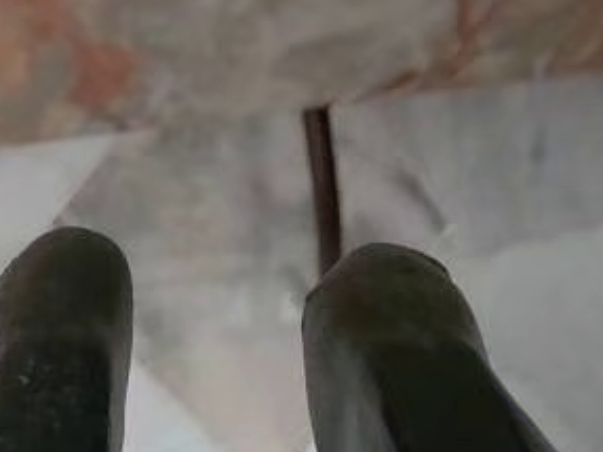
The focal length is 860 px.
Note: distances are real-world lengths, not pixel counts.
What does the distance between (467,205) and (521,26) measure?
11.82 inches

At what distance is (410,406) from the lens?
7.2cm

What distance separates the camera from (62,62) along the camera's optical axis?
51.7 cm

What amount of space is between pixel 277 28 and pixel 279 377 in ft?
1.106

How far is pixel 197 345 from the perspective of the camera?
762mm

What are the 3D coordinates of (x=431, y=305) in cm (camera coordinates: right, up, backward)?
(1.3, -0.8, -9.0)

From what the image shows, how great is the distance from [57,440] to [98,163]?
31.95 inches

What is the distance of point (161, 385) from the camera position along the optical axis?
2.435ft

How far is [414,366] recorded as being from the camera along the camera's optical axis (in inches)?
3.06

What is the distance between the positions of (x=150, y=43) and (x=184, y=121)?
3.18 inches

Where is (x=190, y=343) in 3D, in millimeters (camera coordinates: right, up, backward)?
(-100, -107, -763)

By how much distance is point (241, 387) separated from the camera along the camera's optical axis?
0.746m

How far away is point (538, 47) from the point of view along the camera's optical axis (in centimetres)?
59.1

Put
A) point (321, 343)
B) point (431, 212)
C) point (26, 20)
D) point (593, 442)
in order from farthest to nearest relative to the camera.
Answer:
point (431, 212)
point (593, 442)
point (26, 20)
point (321, 343)

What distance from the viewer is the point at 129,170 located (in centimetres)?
84.5

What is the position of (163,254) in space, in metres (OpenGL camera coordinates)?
(-0.132, -0.028, -0.803)

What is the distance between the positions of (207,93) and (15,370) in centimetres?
51.2

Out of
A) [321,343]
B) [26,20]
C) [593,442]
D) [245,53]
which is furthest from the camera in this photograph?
[593,442]

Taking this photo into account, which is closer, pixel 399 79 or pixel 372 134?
pixel 399 79

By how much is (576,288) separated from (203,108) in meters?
0.418

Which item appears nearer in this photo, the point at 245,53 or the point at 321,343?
the point at 321,343

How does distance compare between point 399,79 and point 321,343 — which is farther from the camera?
point 399,79

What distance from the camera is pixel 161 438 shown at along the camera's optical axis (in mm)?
721
